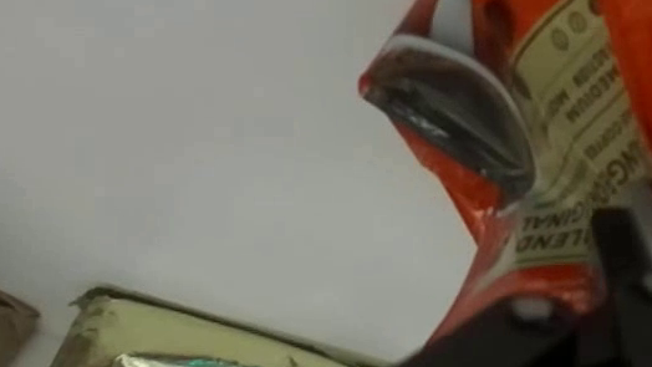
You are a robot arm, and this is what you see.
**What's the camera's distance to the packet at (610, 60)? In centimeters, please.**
Depth: 15.8 cm.

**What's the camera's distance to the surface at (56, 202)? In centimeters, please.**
Depth: 40.6 cm.

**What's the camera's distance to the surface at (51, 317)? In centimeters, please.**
Depth: 48.1 cm.

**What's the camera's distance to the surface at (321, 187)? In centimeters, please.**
Depth: 33.7 cm.

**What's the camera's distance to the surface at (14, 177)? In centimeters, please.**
Depth: 40.2 cm.

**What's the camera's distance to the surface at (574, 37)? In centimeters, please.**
Depth: 16.5 cm.

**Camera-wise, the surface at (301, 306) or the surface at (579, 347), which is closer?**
That's the surface at (579, 347).

